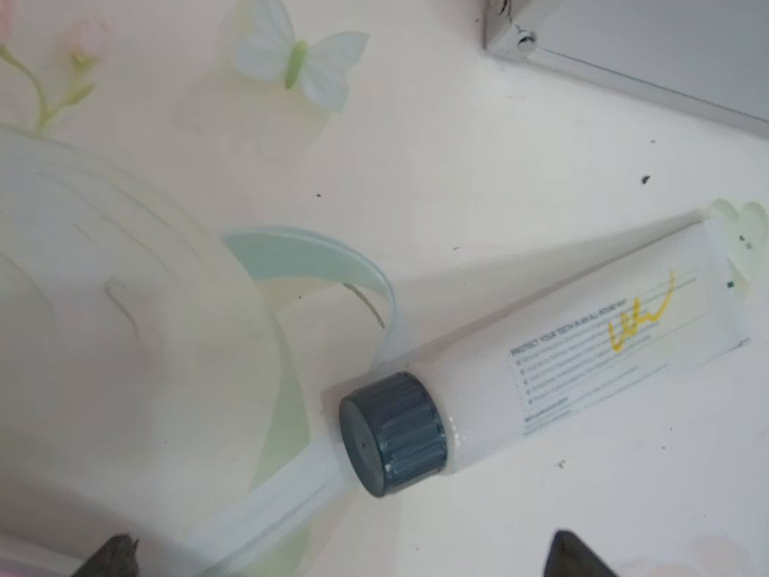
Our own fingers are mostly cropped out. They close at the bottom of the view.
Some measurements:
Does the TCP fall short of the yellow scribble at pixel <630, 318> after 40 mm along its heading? Yes.
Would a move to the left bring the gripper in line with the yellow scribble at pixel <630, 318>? No.
